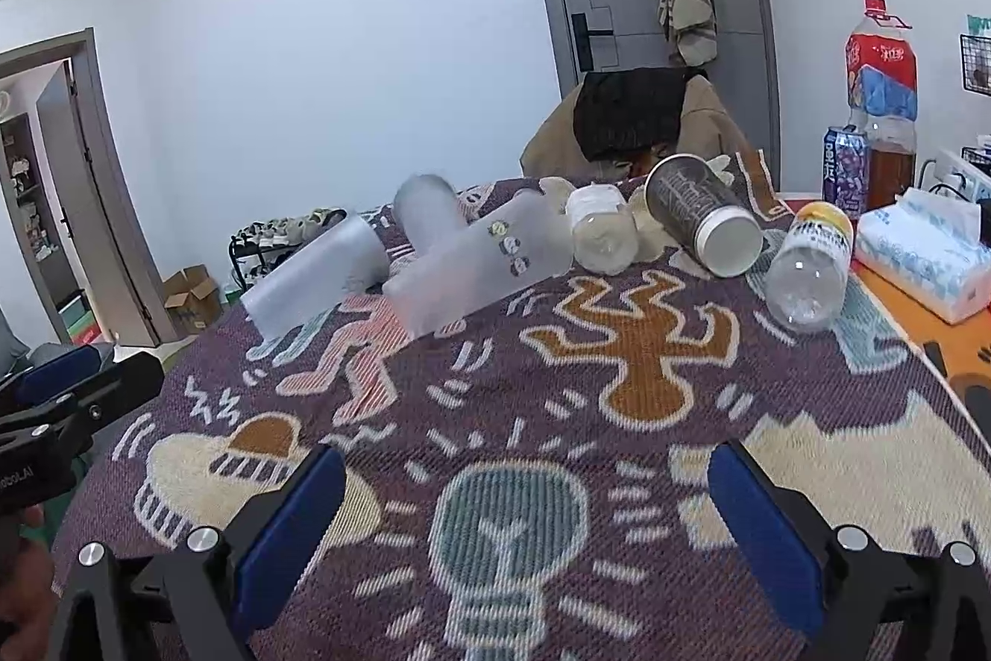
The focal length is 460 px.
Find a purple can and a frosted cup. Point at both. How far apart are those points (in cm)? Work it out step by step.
Purple can: at (845, 149), depth ≈ 42.0 cm
Frosted cup: at (522, 243), depth ≈ 37.7 cm
Gap in the image plane ≈ 40.6 cm
Depth gap = 42.0 − 37.7 = 4.3 cm
Total distance = √(gap in the image plane² + depth gap²) = √(40.6² + 4.3²) = 40.8 cm
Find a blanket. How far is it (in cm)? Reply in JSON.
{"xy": [526, 583], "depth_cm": 18.1}
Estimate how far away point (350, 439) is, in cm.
27.8
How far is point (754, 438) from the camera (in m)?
0.224
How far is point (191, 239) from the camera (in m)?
2.150
